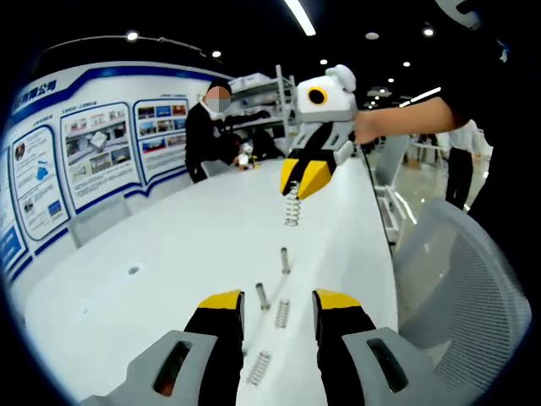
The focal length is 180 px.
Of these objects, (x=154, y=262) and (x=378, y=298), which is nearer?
(x=378, y=298)

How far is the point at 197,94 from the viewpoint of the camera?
2.32 meters

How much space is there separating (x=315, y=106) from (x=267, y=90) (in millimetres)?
2671

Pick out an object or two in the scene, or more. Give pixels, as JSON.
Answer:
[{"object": "grey mesh chair", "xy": [473, 288]}]

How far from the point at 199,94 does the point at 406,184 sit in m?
4.12

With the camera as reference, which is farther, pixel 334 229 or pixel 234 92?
pixel 234 92

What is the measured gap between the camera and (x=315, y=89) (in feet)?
0.61

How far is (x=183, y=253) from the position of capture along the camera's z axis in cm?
43.2

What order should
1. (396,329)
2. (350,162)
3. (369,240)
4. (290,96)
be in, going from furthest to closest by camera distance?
1. (290,96)
2. (350,162)
3. (369,240)
4. (396,329)

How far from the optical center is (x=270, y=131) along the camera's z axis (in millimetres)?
2417

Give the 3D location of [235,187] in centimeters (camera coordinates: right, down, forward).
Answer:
(-22.4, -11.1, 99.1)

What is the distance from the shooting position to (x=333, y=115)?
210 mm

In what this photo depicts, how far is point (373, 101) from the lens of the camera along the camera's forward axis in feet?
14.46

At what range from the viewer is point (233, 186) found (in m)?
1.01

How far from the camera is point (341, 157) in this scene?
0.20 metres

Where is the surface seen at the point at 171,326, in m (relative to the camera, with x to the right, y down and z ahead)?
(-0.180, 0.207, 0.219)

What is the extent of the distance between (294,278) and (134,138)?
7.647ft

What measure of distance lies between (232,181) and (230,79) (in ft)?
10.42
